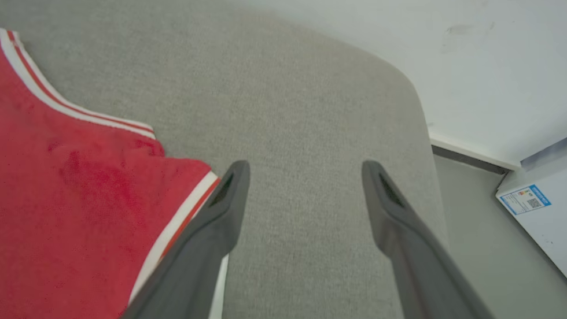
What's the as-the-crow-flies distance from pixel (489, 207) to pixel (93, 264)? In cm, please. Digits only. 99.9
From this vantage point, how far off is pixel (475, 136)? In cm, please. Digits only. 76.2
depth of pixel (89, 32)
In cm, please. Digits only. 27.7
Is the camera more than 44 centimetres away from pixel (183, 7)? no
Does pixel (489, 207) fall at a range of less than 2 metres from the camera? yes
